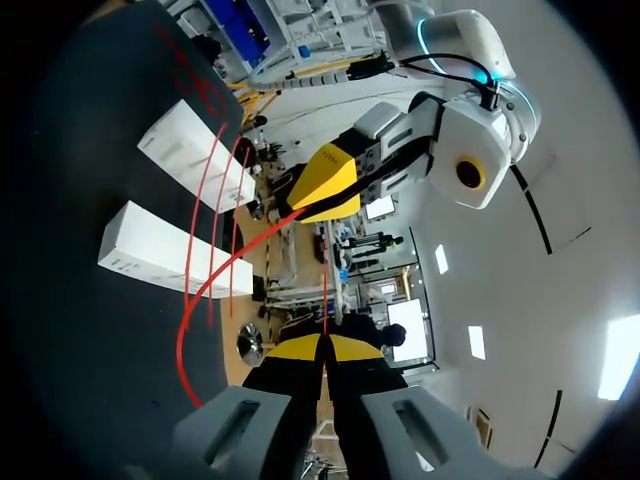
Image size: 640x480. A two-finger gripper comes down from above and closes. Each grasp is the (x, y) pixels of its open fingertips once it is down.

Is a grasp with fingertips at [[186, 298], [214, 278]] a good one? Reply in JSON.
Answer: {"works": true}

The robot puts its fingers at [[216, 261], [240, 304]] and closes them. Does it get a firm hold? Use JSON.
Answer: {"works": false, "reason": "misses"}

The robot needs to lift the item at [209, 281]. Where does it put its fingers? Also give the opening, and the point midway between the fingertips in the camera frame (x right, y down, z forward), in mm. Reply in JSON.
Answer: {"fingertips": [[191, 258], [227, 335]], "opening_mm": 89, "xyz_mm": [-115, 55, 181]}

